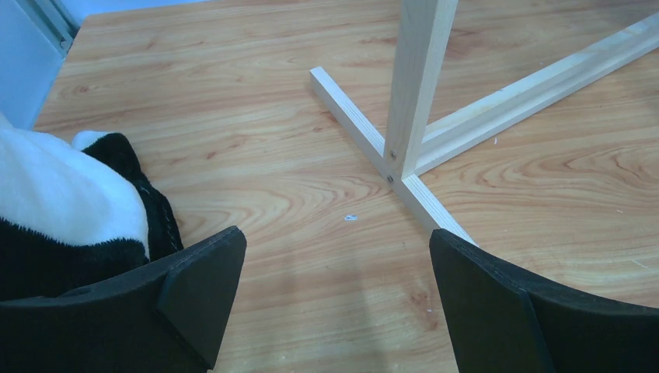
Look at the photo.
**How much farther forward along the gripper's axis is the blanket at (71, 202) than the fingertips? In cm, please. Just the number.**
0.9

**In this picture, the blanket at (71, 202) is left of the gripper or right?**
left

